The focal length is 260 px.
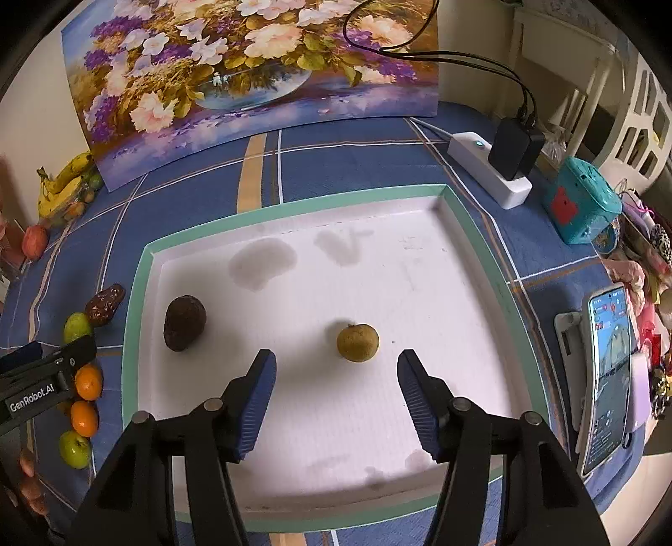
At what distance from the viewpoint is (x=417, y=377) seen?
8.8 centimetres

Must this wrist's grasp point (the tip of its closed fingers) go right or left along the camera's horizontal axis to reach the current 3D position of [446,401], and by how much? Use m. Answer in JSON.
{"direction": "right", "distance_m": 0.037}

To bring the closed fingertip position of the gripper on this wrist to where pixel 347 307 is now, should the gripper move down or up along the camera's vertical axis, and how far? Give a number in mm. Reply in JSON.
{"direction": "up", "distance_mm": 22}

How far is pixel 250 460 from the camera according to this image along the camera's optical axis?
0.140 metres

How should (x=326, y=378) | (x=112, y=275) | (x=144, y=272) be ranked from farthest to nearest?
(x=112, y=275)
(x=144, y=272)
(x=326, y=378)

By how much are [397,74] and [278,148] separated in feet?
0.695

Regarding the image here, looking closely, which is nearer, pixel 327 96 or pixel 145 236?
pixel 145 236

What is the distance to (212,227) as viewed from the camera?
0.203 metres

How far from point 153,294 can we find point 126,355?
0.226ft

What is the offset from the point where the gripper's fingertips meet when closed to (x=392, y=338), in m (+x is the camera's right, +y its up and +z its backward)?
(0.040, 0.001, -0.046)

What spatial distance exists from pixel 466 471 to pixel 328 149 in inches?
12.74

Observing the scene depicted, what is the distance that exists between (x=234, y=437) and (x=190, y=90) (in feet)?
1.346

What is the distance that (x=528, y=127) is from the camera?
16.4cm

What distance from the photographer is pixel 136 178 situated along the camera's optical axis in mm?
314

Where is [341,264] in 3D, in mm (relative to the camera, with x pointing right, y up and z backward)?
(6, 19, -206)

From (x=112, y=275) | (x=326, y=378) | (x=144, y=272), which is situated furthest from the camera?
(x=112, y=275)

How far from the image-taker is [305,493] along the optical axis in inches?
5.08

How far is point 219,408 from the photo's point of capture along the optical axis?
71 millimetres

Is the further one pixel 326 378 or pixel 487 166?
pixel 487 166

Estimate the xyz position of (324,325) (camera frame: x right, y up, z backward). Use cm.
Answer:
(-0.8, -2.7, -18.3)

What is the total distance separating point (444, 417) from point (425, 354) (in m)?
0.104

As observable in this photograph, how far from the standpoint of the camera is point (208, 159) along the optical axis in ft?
0.989

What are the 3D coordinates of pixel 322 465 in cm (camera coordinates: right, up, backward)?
(-0.8, -11.5, -13.8)

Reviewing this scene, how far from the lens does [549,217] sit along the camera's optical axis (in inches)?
8.89

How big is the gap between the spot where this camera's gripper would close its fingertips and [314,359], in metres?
0.047

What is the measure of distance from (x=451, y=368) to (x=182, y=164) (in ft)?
1.387

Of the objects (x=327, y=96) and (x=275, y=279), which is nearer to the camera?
(x=275, y=279)
